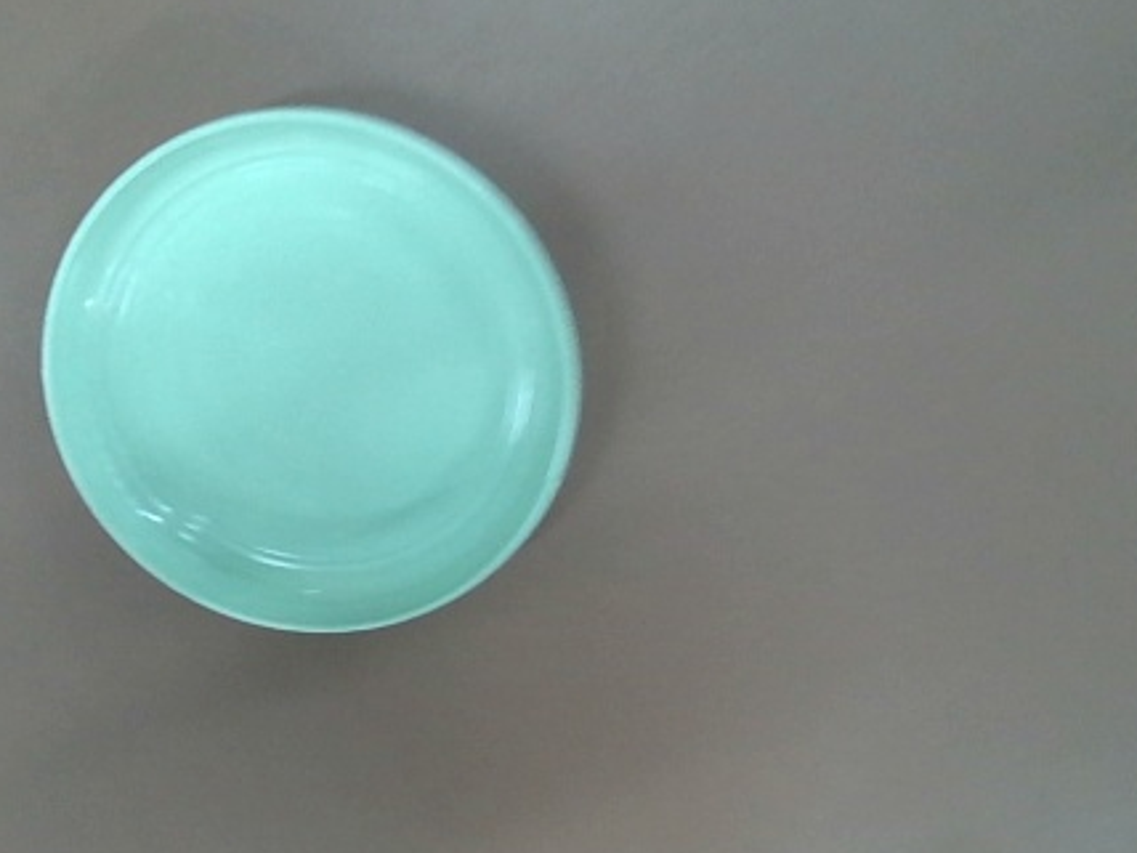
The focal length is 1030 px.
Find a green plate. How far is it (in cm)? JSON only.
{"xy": [314, 368], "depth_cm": 40.1}
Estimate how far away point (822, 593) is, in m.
0.437
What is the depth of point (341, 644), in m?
0.454
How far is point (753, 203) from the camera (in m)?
0.375
